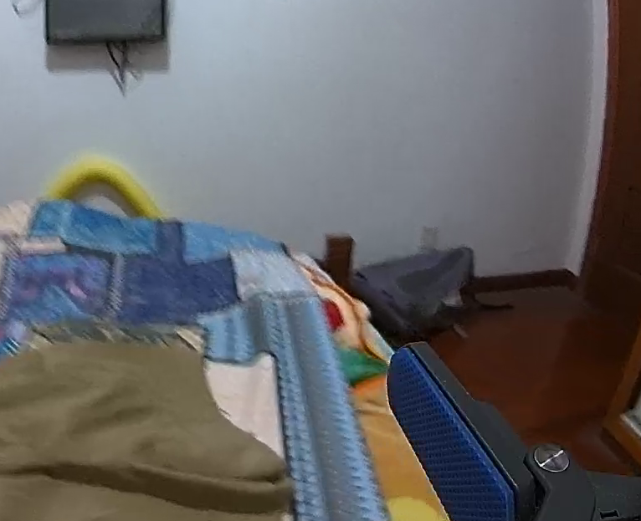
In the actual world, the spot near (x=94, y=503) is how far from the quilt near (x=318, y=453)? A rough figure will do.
240 mm
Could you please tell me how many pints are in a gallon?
Eight pints
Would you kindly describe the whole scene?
This looks like a bedroom with a plain, pale wall and a reddish-brown floor. A bed covered with colourful fabrics and an olive-brown cloth fills the left side, and a dark, bag-like item sits on the floor beyond it. Part of a gripper with a blue textured pad shows at the lower right, and there is brown woodwork at the right edge.
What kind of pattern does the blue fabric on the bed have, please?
It has a patchwork-style pattern made of different shades of blue with some pale areas.
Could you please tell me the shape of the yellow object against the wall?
The visible part of the yellow object is curved like an arch.
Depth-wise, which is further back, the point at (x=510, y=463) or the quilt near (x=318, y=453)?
the quilt near (x=318, y=453)
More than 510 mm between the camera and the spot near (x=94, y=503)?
no
